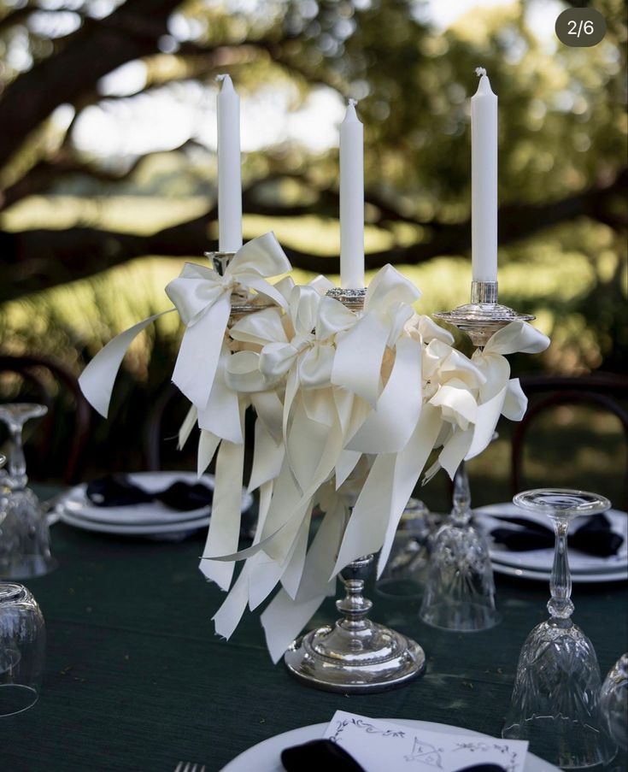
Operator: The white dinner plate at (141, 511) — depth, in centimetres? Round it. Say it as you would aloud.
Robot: One hundred sixty-seven centimetres.
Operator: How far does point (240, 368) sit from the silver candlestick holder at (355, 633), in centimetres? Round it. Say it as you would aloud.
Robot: Twenty-six centimetres.
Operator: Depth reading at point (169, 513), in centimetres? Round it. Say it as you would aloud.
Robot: One hundred sixty-six centimetres.
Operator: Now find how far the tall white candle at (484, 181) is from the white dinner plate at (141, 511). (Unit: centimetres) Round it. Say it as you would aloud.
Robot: Seventy centimetres.
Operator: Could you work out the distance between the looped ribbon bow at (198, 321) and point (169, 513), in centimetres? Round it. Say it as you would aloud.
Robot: Fifty-three centimetres.
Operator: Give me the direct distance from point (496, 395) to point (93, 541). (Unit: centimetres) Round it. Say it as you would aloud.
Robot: Sixty-seven centimetres.
